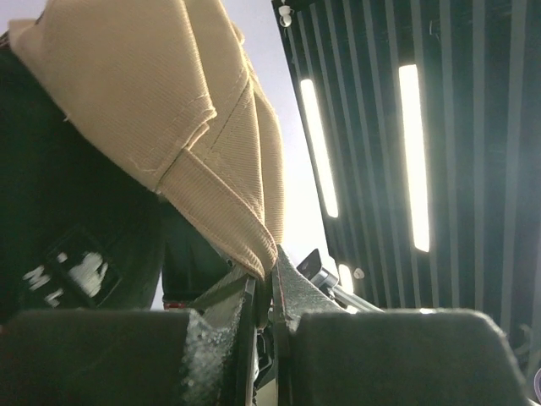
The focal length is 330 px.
- point (526, 241) depth (from camera): 1.6 m
- d(point (397, 230), point (526, 241)): 0.8 m
- camera range to point (397, 230): 2.4 m
